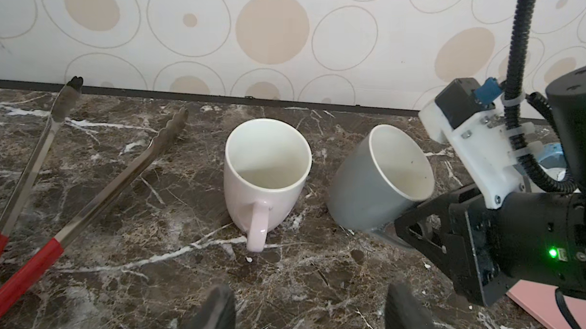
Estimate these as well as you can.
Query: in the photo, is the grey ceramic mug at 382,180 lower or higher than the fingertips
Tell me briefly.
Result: In the photo, the grey ceramic mug at 382,180 appears higher than the fingertips.
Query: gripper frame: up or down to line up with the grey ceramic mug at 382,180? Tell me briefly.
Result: Move the gripper down.
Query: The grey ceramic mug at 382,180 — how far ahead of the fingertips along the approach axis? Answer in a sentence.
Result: Along where the gripper points, the separation between its tips and the grey ceramic mug at 382,180 is 6.9 inches.
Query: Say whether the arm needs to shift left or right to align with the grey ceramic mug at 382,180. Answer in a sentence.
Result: To bring the tool in line with the grey ceramic mug at 382,180, nudge it right.
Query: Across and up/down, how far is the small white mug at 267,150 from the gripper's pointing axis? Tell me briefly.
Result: Shift 1.6 inches left and 3.4 inches down.
